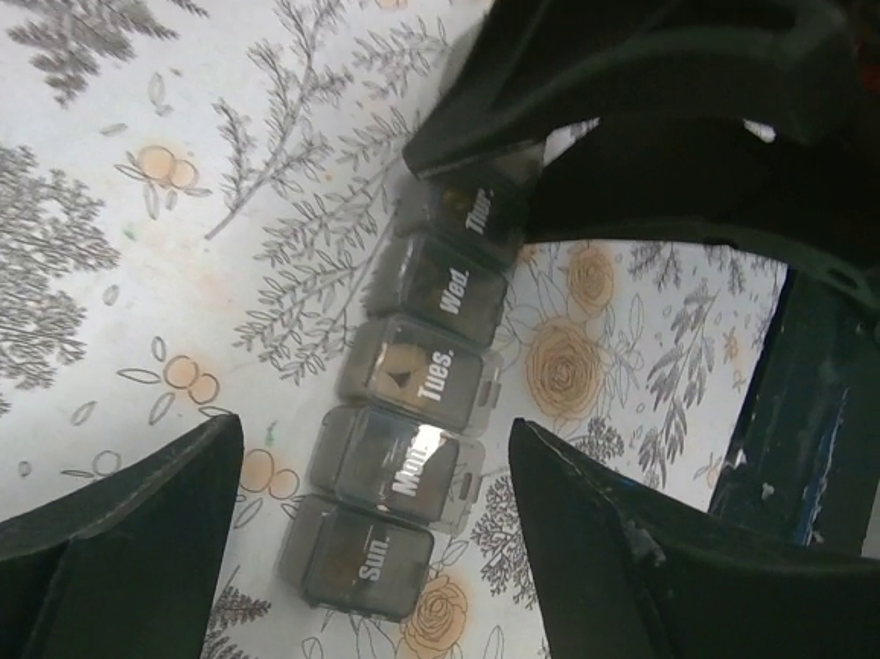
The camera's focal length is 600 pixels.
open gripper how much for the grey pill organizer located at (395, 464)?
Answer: ~2.9 cm.
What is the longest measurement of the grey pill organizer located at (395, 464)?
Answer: ~5.3 cm.
